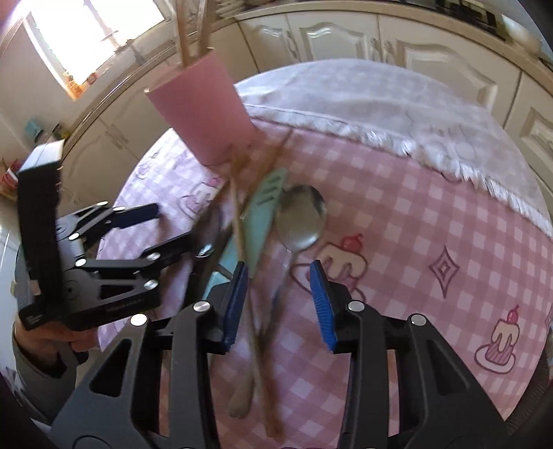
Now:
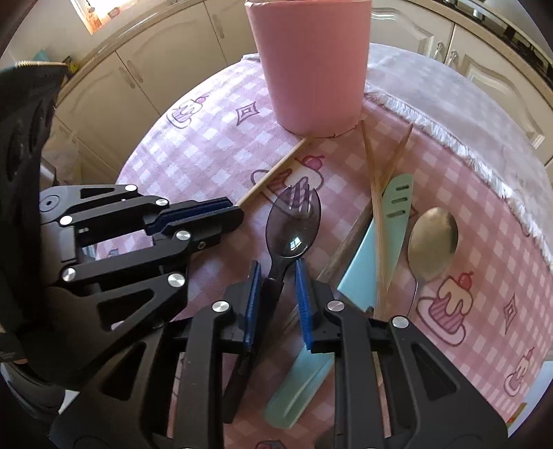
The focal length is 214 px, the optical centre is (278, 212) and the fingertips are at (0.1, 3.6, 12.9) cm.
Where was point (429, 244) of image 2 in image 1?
[297, 218]
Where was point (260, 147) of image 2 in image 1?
[185, 181]
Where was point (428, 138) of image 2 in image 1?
[310, 132]
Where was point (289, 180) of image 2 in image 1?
[198, 198]
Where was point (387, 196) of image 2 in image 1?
[260, 190]
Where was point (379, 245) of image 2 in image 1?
[237, 230]
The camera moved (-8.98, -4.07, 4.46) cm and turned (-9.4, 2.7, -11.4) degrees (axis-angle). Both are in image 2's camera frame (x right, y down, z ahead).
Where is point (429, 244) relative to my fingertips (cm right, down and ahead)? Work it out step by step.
In image 1: (297, 218)
Lens distortion: too large to triangulate
Depth by eye: about 10.9 cm
Right of the camera: about 9.5 cm
Down from the camera: about 2.0 cm
Offset = (right, down, depth) - fingertips = (9.5, 2.0, 10.9) - (0.1, 3.6, 12.9) = (9.4, -1.6, -2.0) cm
Between the fingers? no
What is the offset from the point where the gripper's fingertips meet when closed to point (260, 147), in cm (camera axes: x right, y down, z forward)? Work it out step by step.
In image 1: (185, 181)
Lens distortion: too large to triangulate
Depth by eye: about 16.6 cm
Right of the camera: about -1.5 cm
Down from the camera: about -5.3 cm
Offset = (right, down, depth) - fingertips = (-1.5, -5.3, 16.6) - (0.1, 3.6, 12.9) = (-1.6, -8.9, 3.7) cm
Between the fingers? no
